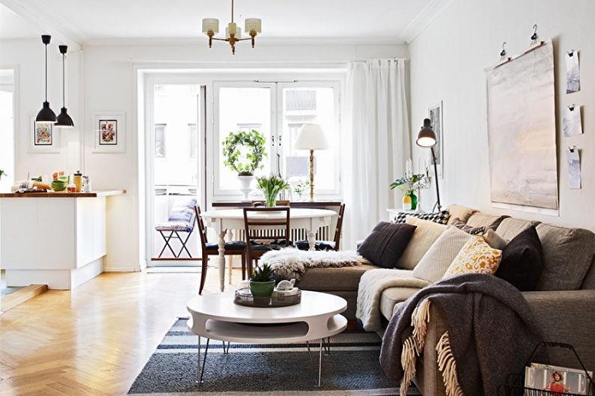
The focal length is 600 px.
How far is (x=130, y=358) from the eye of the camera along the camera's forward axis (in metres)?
3.63

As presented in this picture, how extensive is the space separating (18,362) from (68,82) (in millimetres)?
4126

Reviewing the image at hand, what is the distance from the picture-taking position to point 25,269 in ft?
19.2

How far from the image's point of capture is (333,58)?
22.9 feet

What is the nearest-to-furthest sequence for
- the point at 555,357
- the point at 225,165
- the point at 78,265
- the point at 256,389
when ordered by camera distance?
the point at 555,357
the point at 256,389
the point at 78,265
the point at 225,165

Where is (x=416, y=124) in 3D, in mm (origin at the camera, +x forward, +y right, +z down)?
(6664, 1311, -808)

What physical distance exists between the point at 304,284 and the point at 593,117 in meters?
2.10

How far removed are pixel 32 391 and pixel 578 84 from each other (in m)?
3.22

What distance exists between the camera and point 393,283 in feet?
11.5

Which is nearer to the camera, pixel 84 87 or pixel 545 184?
pixel 545 184

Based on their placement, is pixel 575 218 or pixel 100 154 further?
pixel 100 154

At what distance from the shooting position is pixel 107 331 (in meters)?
4.29

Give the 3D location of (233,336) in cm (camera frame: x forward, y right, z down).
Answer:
(304, -32, 70)

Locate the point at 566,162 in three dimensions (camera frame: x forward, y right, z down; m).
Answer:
(3.30, 1.47, -0.20)

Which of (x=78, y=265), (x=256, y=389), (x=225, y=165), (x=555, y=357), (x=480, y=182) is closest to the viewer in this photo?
(x=555, y=357)

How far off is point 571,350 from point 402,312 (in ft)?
2.35

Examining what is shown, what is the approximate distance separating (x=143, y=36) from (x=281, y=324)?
4558 mm

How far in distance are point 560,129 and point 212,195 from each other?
4678 mm

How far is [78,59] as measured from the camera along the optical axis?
688cm

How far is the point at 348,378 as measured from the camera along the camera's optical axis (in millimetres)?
3250

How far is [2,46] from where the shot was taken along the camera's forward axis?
22.9 feet

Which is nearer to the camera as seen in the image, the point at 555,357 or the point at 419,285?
the point at 555,357

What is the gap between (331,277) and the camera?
4.20m
